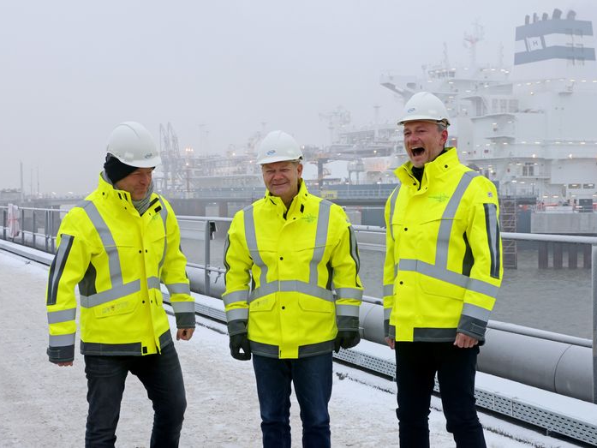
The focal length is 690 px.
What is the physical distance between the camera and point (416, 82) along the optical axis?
196 ft

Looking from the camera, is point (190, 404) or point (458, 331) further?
point (190, 404)

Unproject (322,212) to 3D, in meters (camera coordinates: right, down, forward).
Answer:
(0.12, -0.06, 3.31)

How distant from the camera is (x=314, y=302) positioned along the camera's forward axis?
10.6 ft

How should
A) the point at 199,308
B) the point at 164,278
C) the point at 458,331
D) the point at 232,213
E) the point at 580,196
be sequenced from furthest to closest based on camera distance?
the point at 232,213
the point at 580,196
the point at 199,308
the point at 164,278
the point at 458,331

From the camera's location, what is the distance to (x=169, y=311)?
28.2 ft

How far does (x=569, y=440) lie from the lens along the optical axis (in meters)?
3.96

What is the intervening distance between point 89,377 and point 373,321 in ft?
11.6

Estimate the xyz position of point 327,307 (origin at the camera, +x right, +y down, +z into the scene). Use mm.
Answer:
(139, 396, 3291)

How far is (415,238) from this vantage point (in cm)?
311

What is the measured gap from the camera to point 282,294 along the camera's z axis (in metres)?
3.22

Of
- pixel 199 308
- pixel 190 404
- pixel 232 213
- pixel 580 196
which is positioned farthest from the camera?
pixel 232 213

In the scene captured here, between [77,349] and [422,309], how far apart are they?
4.69 metres

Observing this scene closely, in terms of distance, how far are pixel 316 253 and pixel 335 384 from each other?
238cm

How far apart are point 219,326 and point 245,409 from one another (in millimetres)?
2891

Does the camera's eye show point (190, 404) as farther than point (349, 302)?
Yes

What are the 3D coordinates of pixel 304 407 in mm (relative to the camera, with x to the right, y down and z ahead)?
(28, 851, 3207)

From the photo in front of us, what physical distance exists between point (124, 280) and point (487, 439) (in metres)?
2.35

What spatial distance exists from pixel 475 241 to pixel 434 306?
0.34 meters

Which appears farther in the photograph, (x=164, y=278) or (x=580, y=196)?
(x=580, y=196)

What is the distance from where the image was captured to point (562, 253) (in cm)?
451

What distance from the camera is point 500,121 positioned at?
5187cm

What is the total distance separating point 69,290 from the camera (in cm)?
303
